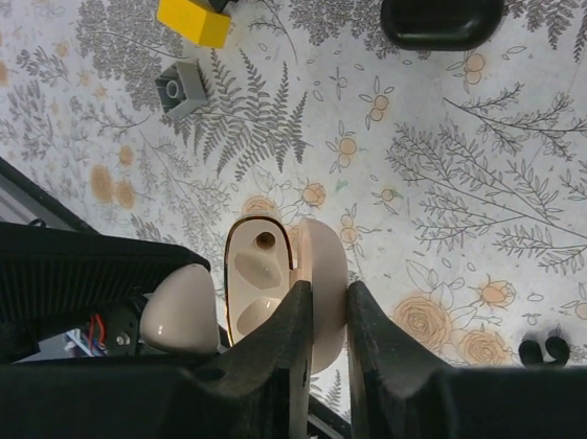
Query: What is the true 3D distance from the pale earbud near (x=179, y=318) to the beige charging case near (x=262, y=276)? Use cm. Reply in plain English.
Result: It's about 7.1 cm.
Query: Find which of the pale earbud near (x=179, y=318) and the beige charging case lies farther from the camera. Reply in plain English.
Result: The beige charging case is farther.
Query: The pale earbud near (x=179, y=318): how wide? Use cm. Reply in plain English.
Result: 1.3 cm or so.
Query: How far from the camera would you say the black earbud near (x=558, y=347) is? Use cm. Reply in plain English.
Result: The depth is 25.0 cm.
